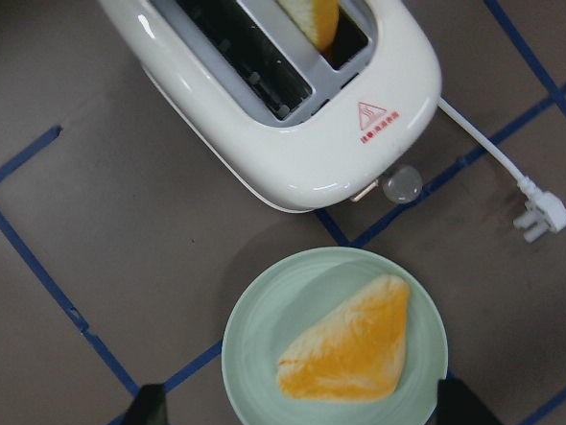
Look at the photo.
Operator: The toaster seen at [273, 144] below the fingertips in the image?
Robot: No.
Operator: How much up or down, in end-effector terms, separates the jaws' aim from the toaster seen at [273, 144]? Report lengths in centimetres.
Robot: The toaster seen at [273, 144] is 9.5 cm up.
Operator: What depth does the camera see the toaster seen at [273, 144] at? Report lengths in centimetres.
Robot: I'd say 24.6 cm.
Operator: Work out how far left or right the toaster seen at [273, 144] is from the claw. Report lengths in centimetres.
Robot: Something like 0.8 cm left.
